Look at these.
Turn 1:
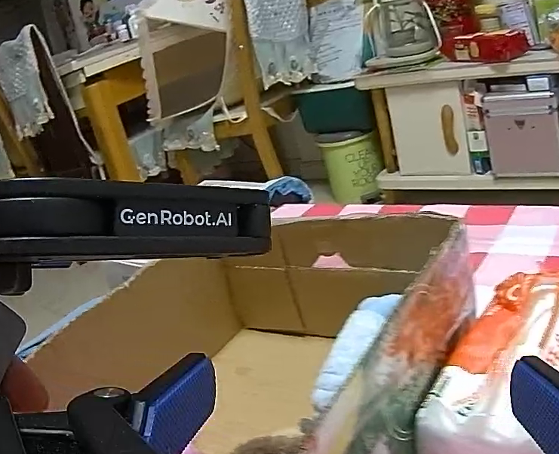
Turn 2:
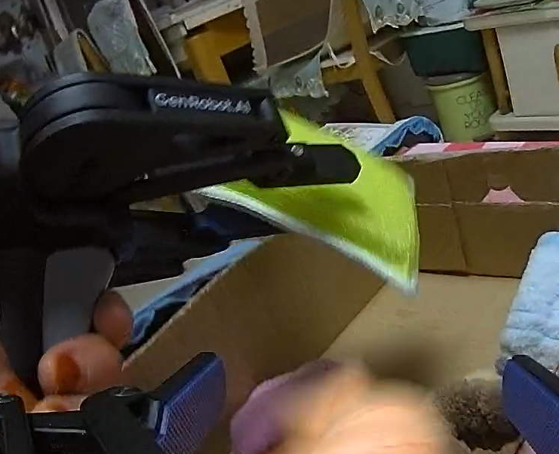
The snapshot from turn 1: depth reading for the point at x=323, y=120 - 6 ft
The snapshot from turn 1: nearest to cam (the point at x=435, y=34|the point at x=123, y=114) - The point at x=435, y=34
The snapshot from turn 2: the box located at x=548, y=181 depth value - 1 ft
